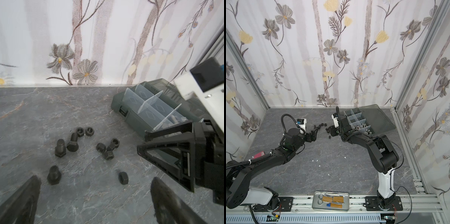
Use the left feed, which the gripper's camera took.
Query: How far sideways must you move the gripper to be aligned with the screw at (54, 174)?
(A) 7.0 centimeters to the left
(B) 7.0 centimeters to the right
Result: (A) 7.0 centimeters to the left
Query: Tell me how much farther the gripper must advance to line up with the screw at (54, 174).
(A) 18.7 centimeters
(B) 8.6 centimeters
(C) 40.7 centimeters
Result: (B) 8.6 centimeters
